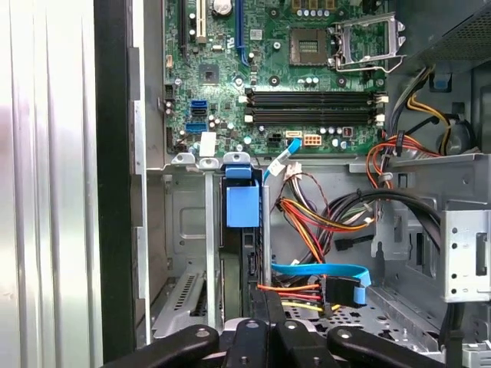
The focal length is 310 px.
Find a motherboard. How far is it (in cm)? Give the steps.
Location: (255, 76)
Edges: (165, 78), (384, 78)
Apparent span = 384 - 165 = 219 px
True span ≈ 24.2 cm
Distance from the camera = focal length × true span / apparent span = 310 × 24.2 / 219 = 34.3 cm
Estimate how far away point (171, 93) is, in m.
0.33
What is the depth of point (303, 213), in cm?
28.6
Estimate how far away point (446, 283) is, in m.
0.20
